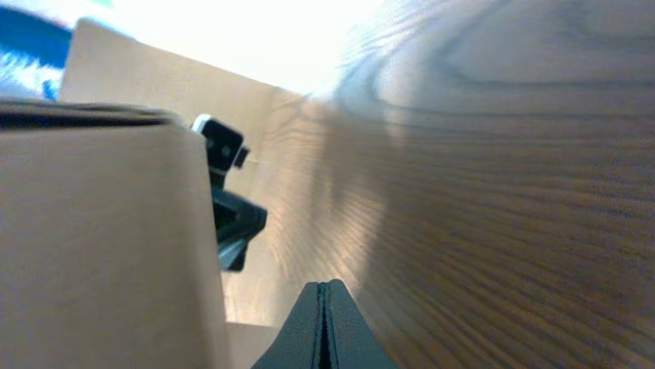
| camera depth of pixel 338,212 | 34.3 centimeters |
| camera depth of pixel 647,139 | 11.4 centimeters |
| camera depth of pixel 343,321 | 6.7 centimeters |
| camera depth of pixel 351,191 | 32.6 centimeters |
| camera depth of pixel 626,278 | 11.1 centimeters |
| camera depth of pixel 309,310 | 7.3 centimeters |
